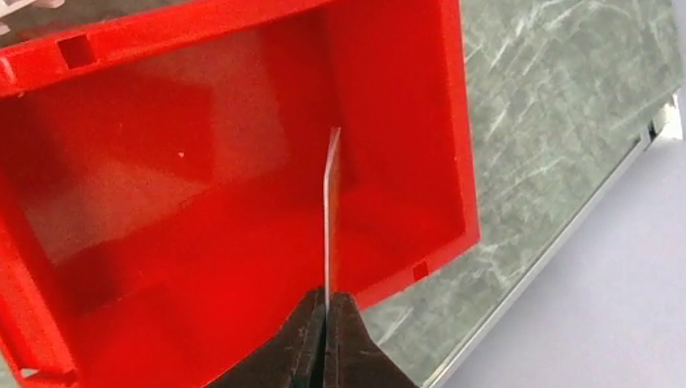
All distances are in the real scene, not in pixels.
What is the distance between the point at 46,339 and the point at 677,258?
1.316 feet

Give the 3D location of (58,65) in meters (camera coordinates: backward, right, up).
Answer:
(-0.138, -0.068, 0.031)

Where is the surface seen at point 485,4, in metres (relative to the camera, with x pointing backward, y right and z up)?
(-0.311, 0.077, 0.101)

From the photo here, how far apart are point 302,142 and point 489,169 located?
0.440 feet

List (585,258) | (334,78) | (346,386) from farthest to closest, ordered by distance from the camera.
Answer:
(585,258), (334,78), (346,386)

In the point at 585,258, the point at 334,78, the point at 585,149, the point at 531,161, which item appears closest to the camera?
the point at 334,78

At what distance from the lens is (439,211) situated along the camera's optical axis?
0.240 m

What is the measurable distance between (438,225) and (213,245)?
10.0 centimetres

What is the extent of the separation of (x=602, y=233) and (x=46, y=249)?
395mm

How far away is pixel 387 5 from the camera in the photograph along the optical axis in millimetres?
218

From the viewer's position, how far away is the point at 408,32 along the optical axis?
215 millimetres

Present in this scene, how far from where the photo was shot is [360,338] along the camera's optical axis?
0.105 m

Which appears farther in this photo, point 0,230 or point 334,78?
point 334,78

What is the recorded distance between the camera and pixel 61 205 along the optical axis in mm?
219

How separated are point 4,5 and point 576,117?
0.342 metres

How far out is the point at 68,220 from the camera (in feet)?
0.727

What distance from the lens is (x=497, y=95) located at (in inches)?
13.19

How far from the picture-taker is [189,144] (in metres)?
0.240

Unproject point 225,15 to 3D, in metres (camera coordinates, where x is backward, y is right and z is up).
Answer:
(-0.157, -0.032, 0.048)

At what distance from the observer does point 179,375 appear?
19.2 centimetres

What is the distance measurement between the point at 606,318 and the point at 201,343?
1.005 ft

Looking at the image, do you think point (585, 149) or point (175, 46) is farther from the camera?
point (585, 149)

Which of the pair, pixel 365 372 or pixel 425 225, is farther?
pixel 425 225
